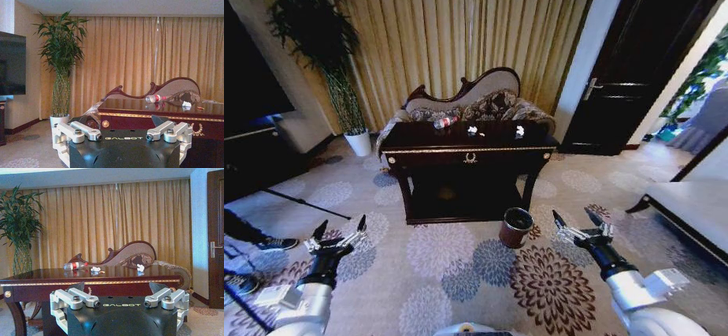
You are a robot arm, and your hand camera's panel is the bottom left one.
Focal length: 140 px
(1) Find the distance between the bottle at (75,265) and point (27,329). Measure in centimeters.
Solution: Around 124.4 centimeters.
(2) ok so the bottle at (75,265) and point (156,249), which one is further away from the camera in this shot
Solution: Point (156,249).
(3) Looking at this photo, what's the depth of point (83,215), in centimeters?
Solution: Around 300.0 centimeters.
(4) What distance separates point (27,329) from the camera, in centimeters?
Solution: Around 170.7 centimeters.
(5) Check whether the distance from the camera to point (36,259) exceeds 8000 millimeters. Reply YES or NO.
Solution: NO.
